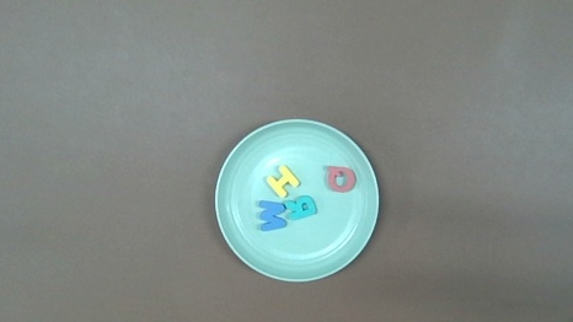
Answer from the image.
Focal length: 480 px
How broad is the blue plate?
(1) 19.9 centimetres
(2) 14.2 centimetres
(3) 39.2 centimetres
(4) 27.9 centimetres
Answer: 1
